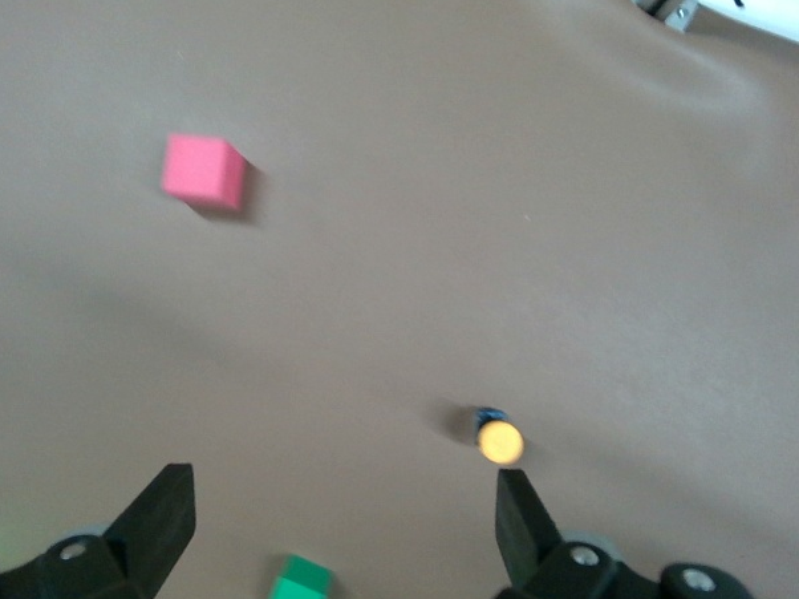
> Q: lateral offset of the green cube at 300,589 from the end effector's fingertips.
For the green cube at 300,589: 6.8 cm left.
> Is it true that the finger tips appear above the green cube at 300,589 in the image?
Yes.
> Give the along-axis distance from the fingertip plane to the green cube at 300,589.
32.4 cm ahead.
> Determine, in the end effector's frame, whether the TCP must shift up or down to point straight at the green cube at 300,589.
Move down.
